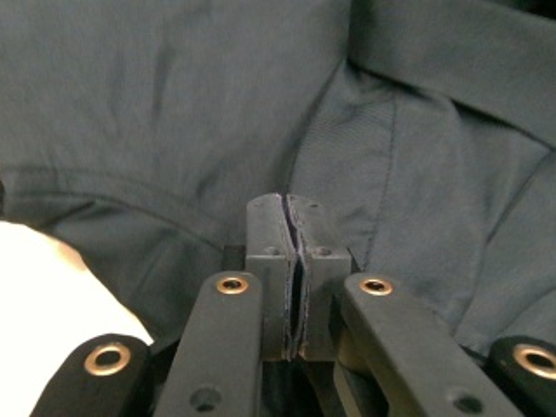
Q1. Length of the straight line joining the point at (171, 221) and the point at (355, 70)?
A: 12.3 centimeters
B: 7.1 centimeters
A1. A

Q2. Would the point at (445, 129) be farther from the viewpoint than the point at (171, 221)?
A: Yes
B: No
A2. A

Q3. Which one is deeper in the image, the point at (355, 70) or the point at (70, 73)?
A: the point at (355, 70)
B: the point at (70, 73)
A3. A

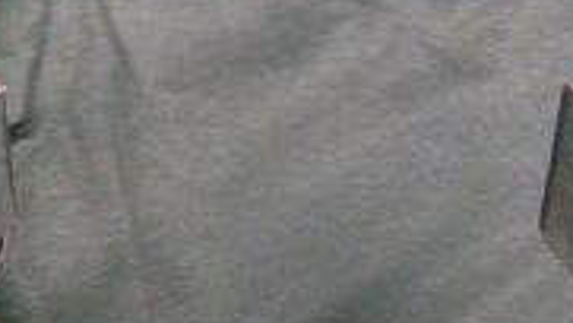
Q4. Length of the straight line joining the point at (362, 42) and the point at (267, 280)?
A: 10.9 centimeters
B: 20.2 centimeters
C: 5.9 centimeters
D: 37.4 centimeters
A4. C

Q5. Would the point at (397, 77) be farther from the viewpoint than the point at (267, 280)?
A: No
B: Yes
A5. B

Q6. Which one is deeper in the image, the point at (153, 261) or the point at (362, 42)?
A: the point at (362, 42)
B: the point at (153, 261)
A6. A

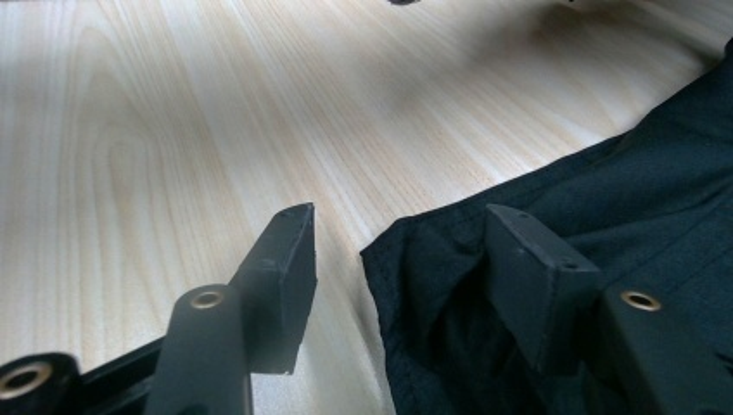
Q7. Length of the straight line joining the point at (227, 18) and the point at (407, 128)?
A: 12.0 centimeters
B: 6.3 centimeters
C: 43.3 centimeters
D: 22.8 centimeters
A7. A

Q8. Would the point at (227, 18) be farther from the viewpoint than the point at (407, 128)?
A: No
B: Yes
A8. B

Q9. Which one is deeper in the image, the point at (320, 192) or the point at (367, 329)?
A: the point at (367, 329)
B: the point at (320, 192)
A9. B

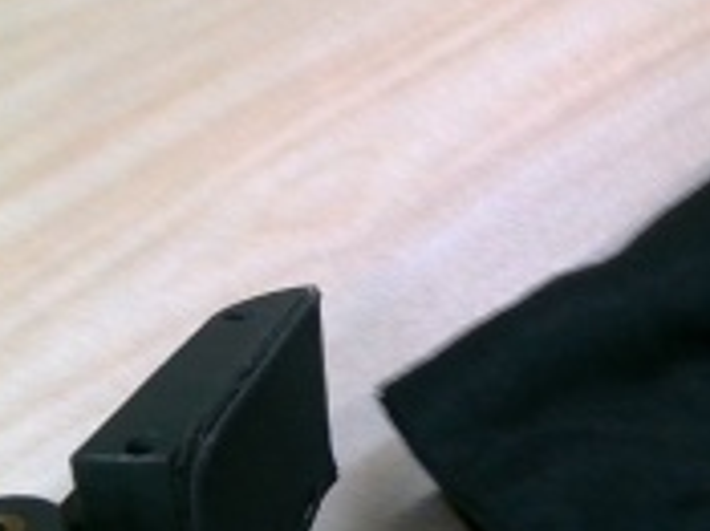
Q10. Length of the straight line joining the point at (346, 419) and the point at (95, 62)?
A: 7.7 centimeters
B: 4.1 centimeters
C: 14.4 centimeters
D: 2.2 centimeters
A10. A

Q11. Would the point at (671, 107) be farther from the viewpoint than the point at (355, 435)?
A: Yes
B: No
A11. A

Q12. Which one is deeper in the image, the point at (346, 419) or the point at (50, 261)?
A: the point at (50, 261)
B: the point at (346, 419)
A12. A

